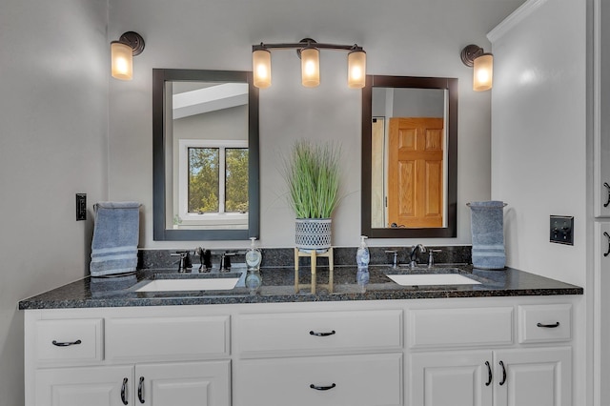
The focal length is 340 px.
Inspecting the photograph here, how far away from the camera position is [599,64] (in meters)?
1.35

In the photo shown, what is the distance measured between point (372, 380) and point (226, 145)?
176cm

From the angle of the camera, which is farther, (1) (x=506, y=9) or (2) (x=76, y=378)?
(1) (x=506, y=9)

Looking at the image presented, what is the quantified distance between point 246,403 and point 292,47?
1.67 metres

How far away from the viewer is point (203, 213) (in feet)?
7.44

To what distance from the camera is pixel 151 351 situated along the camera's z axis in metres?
1.26

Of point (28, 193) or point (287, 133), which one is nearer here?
point (28, 193)

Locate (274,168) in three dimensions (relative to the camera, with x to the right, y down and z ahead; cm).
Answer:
(-17, -19, 191)

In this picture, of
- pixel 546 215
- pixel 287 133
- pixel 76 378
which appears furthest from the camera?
pixel 287 133

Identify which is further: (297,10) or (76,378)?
(297,10)

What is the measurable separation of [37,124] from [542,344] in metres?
2.23

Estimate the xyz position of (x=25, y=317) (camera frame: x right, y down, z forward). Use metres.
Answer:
(-1.02, 0.42, 1.24)

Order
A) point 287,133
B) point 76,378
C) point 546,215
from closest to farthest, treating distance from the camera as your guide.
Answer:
point 76,378 < point 546,215 < point 287,133

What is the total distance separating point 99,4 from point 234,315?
5.75ft

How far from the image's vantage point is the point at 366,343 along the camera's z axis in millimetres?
1330

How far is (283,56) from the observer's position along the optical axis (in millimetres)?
1908

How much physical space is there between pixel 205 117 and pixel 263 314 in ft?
5.02

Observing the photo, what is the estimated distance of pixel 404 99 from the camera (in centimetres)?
196

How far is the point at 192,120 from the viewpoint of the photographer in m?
2.30

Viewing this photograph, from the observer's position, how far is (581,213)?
139 centimetres

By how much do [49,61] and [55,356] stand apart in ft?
3.89

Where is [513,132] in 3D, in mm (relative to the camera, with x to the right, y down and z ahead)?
(1106, -372, 1805)

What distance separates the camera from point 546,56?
5.16 feet
